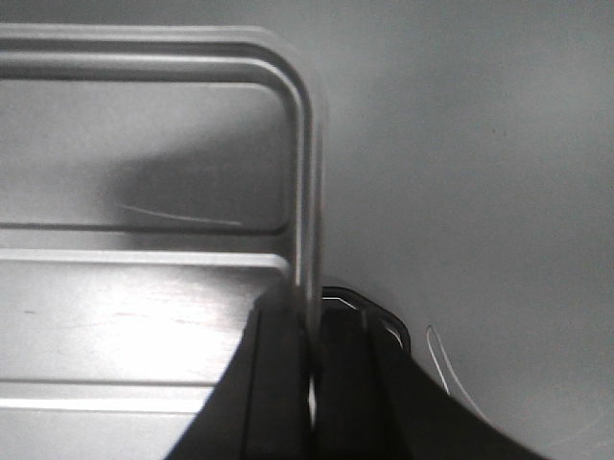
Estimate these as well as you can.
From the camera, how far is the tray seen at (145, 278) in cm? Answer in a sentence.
It's 13.4 centimetres away.
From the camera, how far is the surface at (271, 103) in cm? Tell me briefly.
About 11.8 centimetres.
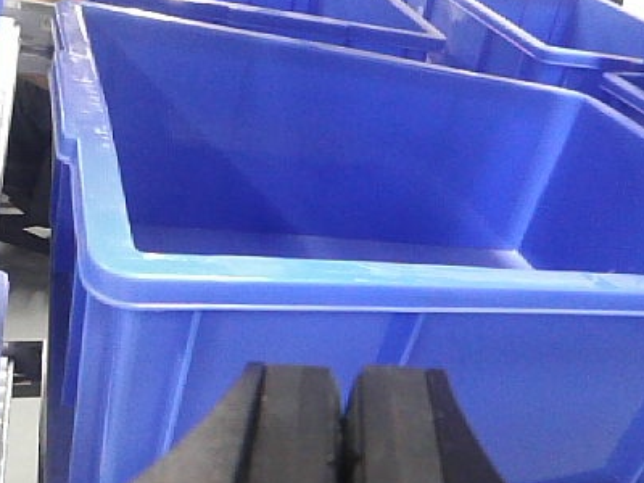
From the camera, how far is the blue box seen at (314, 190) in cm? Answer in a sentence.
It's 65.2 centimetres away.
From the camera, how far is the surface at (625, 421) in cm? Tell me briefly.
About 43.2 centimetres.
